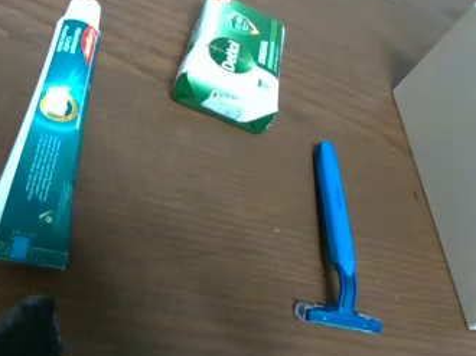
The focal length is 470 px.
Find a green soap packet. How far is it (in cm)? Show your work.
Pixel: (228, 78)
Edges: (190, 44), (278, 78)
Apparent size = sqrt((278 - 190)^2 + (78 - 44)^2) = 94 px
Physical size: about 5.4 cm
Depth = focal length * physical size / apparent size = 470 * 5.4 / 94 = 27.0 cm
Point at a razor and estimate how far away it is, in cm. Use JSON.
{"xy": [336, 316], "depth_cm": 21.7}
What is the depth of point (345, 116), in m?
0.33
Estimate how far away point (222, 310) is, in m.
0.20
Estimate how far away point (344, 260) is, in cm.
22.9
